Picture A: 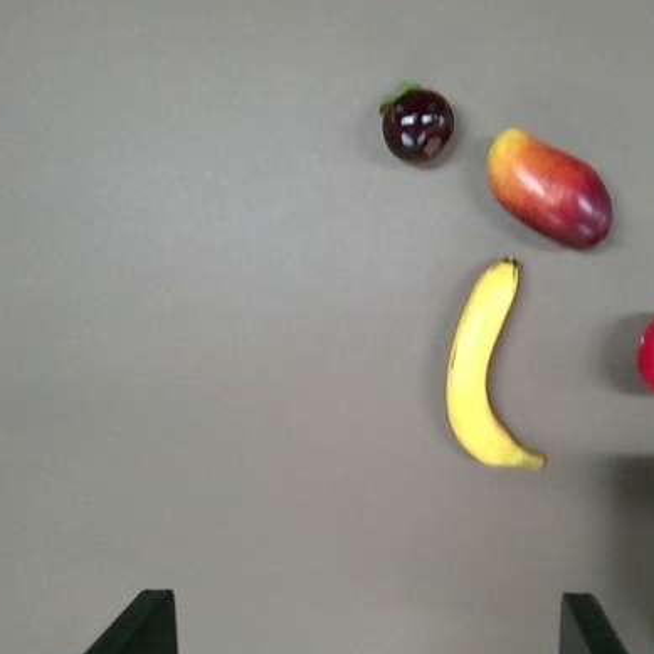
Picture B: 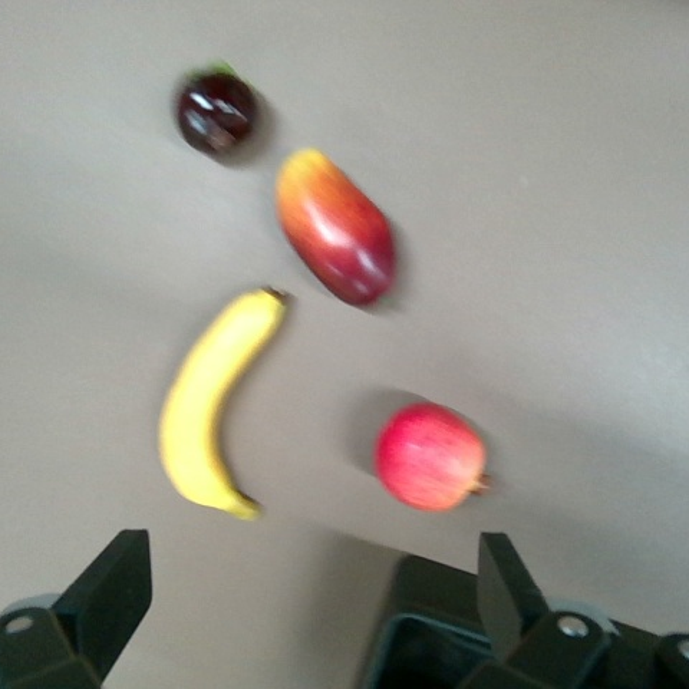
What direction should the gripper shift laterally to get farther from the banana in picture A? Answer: Left.
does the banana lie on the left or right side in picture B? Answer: Left.
